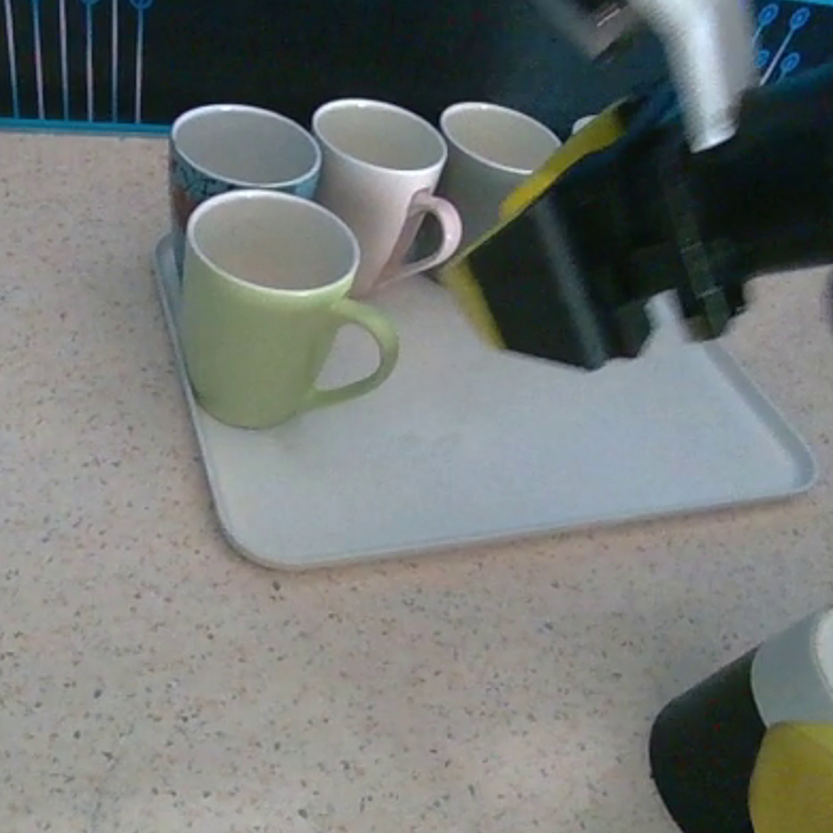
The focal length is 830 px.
To drag the green mug away from the centre of the photo, which way should it be pulled, left or right? Format: JSON
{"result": "left"}

Of the right or left border of the picture, which does the green mug sit nearer to? Format: JSON
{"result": "left"}

